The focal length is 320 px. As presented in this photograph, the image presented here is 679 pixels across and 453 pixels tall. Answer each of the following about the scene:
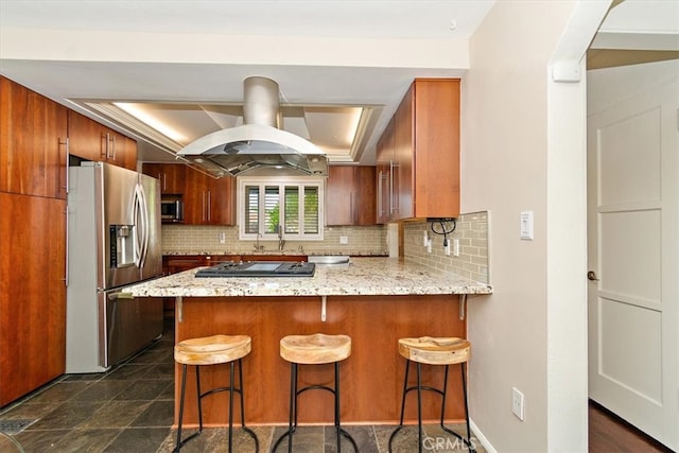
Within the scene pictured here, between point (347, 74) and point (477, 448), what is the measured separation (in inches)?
93.7

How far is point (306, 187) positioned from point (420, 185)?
325cm

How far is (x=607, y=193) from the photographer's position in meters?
2.21

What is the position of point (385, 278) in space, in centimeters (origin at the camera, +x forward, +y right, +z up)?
(202, 29, -33)

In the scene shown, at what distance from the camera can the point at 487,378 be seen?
179 cm

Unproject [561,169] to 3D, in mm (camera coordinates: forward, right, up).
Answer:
(1300, 911, 235)

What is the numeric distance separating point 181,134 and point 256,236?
1.91 meters

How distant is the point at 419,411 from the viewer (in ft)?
5.18

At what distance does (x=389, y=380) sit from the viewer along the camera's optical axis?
80.1 inches

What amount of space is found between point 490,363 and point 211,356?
4.90 ft

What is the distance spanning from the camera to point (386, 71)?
204 cm

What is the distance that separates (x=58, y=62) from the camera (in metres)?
1.94

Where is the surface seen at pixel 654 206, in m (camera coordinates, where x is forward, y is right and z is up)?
(1.90, 1.88, 0.12)

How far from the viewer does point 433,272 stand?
2.47 meters

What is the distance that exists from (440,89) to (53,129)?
3058 mm

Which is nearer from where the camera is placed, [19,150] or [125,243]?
[19,150]

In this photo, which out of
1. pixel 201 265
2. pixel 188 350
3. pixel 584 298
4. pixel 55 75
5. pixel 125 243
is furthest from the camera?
pixel 201 265

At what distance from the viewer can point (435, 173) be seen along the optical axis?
2158mm

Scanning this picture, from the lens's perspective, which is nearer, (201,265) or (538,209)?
(538,209)

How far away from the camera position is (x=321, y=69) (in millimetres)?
2025

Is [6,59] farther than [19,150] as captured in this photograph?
No

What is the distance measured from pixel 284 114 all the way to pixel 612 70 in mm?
2566

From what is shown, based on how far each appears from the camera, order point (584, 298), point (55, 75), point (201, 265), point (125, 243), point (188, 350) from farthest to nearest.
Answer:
1. point (201, 265)
2. point (125, 243)
3. point (55, 75)
4. point (188, 350)
5. point (584, 298)
